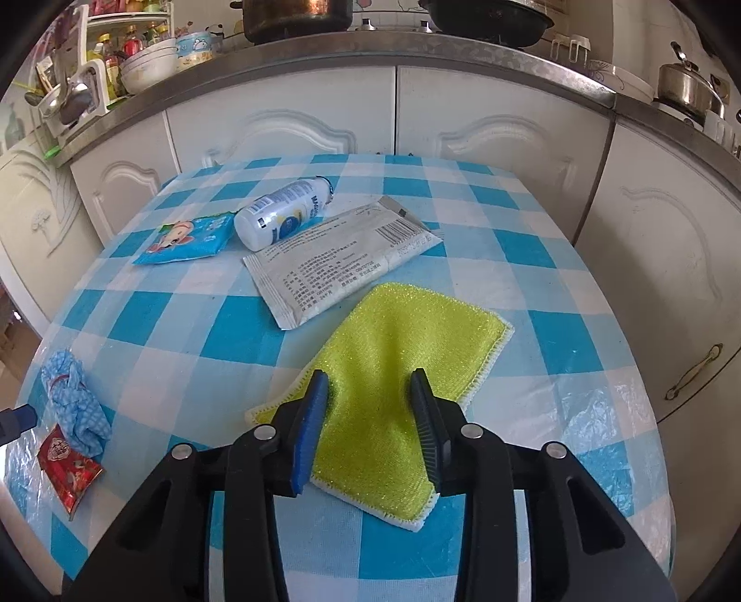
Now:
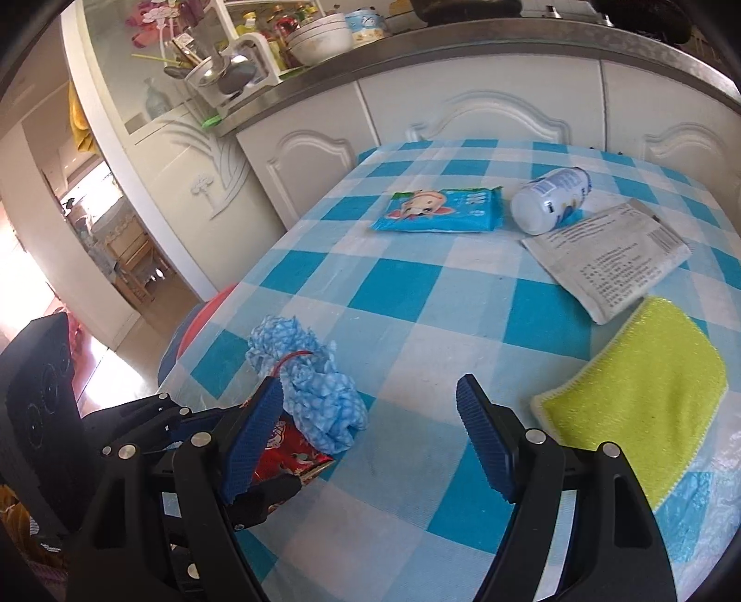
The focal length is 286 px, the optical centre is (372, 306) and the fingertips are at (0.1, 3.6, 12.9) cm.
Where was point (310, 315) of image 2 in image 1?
[86, 348]
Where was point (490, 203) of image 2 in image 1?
[226, 226]
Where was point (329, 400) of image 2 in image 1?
[68, 408]
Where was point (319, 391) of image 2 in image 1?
[63, 402]
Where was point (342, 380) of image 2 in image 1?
[82, 394]
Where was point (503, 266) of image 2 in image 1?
[218, 286]
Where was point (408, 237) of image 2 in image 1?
[158, 269]
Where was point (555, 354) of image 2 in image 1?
[242, 363]
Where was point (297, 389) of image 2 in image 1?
[53, 401]
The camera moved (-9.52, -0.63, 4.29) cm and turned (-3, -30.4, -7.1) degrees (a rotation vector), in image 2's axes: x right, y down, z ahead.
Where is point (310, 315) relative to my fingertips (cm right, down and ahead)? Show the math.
In image 1: (86, 348)
Lens distortion: too large to triangulate
Depth by eye ≈ 21.9 cm
Right of the camera ≈ -4.9 cm
Down from the camera ≈ 0.7 cm
Offset = (right, down, depth) - fingertips = (-4.9, 0.7, 21.9) - (0.1, 3.6, 12.9) = (-5.0, -2.9, 9.0) cm
Between the fingers? no
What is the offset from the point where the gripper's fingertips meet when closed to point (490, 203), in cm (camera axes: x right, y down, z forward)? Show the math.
In image 1: (226, 226)
Lens distortion: too large to triangulate
Depth by eye ≈ 22.7 cm
Right of the camera ≈ 10.5 cm
Down from the camera ≈ -9.2 cm
Offset = (right, down, depth) - fingertips = (10.5, -9.2, 22.7) - (0.1, 3.6, 12.9) = (10.4, -12.8, 9.8) cm
Between the fingers? no
